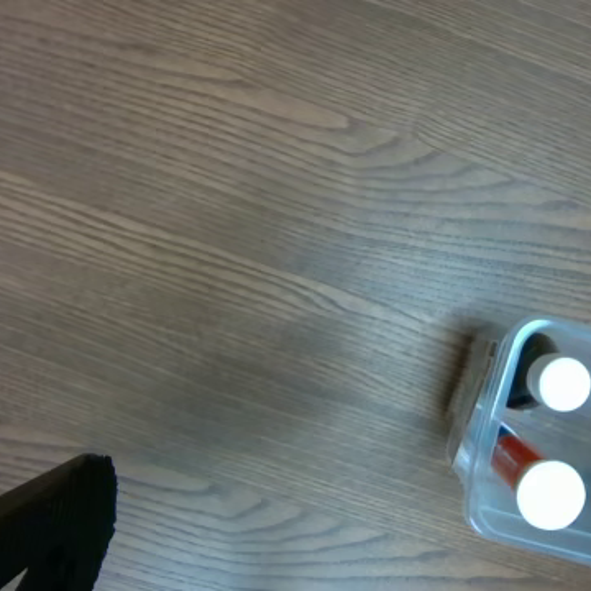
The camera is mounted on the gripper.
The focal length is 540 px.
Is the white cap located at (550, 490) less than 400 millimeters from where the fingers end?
Yes.

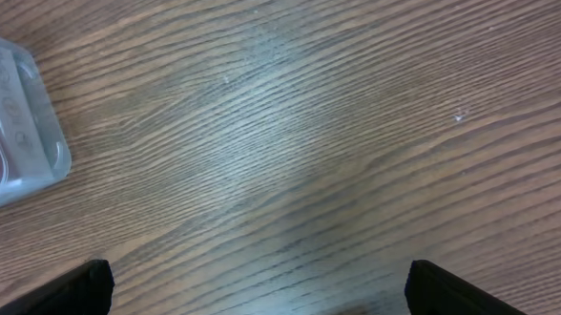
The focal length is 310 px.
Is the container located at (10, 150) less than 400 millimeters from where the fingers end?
Yes.

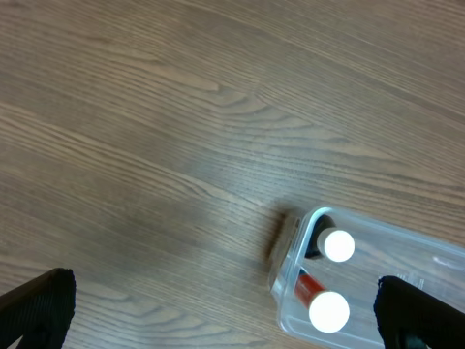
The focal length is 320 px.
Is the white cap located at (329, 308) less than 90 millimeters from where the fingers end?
No.

